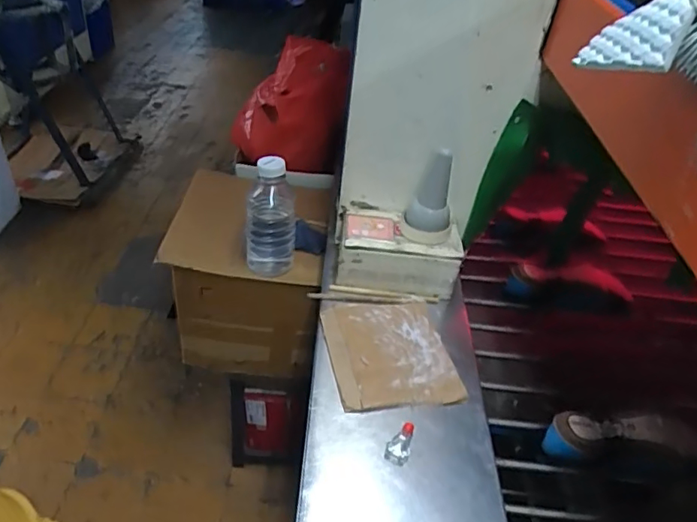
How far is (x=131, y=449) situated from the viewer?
5.100 feet

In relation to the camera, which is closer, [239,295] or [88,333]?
[239,295]

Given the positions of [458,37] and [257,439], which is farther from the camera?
[257,439]

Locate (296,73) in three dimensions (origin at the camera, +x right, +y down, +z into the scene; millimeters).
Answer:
(-128, -454, 1305)

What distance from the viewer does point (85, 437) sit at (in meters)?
1.57

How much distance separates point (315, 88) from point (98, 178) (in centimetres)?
178.1

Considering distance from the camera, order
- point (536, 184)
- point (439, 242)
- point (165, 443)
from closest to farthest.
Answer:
1. point (439, 242)
2. point (536, 184)
3. point (165, 443)

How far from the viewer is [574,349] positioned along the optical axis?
0.96 meters

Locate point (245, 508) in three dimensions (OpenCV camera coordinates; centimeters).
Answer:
(-27.1, 65.3, 138.9)

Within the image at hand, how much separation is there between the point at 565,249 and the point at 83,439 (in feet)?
4.74

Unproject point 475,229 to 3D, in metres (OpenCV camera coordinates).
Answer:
(0.244, -0.060, 1.060)

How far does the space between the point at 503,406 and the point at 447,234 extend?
33.3 centimetres

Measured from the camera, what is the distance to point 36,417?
161.9 cm

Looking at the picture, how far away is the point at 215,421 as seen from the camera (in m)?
1.65

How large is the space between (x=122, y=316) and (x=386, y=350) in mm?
1455

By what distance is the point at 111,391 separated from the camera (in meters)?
1.68

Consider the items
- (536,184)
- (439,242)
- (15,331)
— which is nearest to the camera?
(439,242)

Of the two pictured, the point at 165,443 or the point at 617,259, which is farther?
the point at 165,443

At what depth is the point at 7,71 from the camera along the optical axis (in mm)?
2380

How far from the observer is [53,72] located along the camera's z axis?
242.3 centimetres

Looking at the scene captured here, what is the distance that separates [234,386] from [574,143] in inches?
36.11

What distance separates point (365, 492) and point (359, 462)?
1.62 inches

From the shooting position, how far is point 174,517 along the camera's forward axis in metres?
1.40
